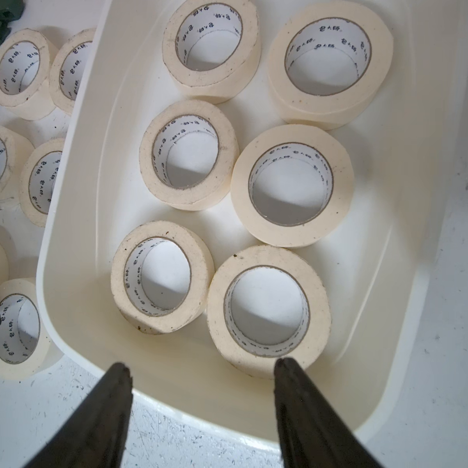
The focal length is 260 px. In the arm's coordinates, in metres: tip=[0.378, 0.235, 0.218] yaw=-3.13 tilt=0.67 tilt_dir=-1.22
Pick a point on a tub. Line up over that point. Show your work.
Tub: at (267, 312)
Spot straight below the gripper: (244, 311)
Error right in the picture ≈ 0.025 m
Error up in the picture ≈ 0.000 m
Picture right, in the arm's axes = (cos(yaw), sin(yaw)) = (cos(-3.13), sin(-3.13)) = (-1.000, -0.012)
Picture up, in the arm's axes = (-sin(yaw), cos(yaw)) = (0.012, -1.000)
Move = error right × picture right + error up × picture up = 0.025 × (-1.000, -0.012) + 0.000 × (0.012, -1.000) = (-0.025, 0.000) m
Goal = tip + move = (0.378, 0.235) + (-0.025, 0.000) = (0.353, 0.235) m
Distance to move = √((-0.025)² + 0.000²) = 0.025 m
Lined up already (within 0.02 m)? 0.025 ≥ 0.02, so no
